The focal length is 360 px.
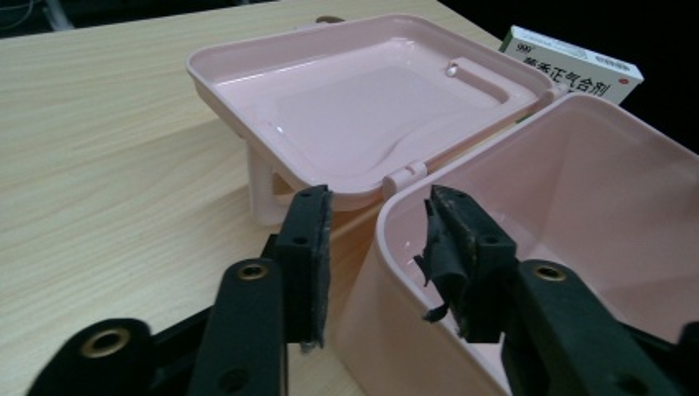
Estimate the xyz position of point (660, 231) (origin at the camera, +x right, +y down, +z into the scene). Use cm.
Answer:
(21.1, 2.3, 23.8)

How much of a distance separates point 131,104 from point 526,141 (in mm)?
330

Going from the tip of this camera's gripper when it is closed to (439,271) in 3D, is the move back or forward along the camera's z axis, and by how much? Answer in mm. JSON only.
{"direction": "back", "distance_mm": 31}

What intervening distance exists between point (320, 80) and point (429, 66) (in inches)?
3.91

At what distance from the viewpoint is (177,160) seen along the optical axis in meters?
0.29

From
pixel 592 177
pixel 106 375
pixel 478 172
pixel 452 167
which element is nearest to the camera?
pixel 106 375

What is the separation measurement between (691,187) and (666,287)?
0.07 metres

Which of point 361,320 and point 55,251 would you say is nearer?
point 361,320

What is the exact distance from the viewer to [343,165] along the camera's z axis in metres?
0.20

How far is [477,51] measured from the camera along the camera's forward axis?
28.9 cm

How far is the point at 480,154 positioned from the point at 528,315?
0.419 feet

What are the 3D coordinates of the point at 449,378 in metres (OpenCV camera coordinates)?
(0.037, 0.065, 0.128)

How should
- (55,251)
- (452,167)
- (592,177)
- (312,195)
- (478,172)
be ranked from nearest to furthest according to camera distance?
(312,195) < (452,167) < (478,172) < (55,251) < (592,177)

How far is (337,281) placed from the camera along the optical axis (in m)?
0.26

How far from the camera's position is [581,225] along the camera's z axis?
27.9 cm

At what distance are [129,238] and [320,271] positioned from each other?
0.726 feet

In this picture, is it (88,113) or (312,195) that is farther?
(88,113)

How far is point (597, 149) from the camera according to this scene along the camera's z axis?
0.812 ft

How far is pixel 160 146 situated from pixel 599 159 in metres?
0.34

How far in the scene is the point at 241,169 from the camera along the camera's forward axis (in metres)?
0.30

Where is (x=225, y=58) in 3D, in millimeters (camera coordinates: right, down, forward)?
(-80, -91, 232)

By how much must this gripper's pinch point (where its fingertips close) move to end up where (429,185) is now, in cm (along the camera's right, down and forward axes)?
(2.5, -1.2, 4.5)

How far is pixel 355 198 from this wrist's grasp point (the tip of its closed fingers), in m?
0.05

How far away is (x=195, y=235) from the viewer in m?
0.26

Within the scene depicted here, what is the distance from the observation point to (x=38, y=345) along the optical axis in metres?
0.20

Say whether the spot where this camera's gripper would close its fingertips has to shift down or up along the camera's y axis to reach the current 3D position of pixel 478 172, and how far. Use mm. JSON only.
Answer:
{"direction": "up", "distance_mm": 20}
